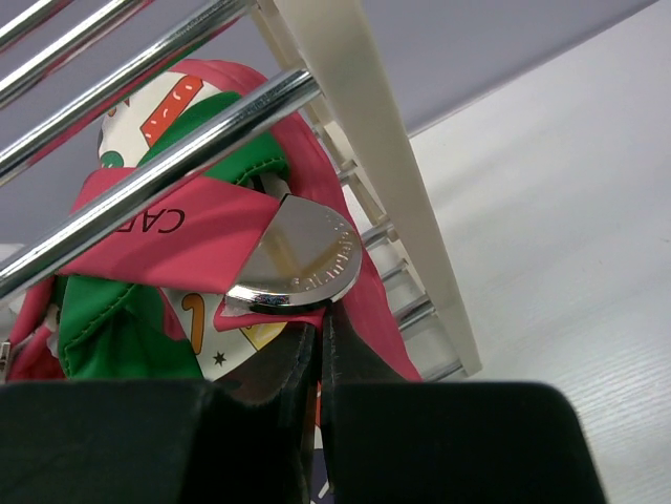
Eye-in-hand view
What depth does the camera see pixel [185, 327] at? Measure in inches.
6.2
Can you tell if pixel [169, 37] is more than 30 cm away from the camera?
No.
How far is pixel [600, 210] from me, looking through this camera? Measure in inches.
16.1
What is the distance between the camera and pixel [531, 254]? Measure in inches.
16.3
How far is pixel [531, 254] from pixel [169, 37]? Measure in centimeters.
37.9
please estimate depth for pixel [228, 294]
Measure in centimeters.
12.1
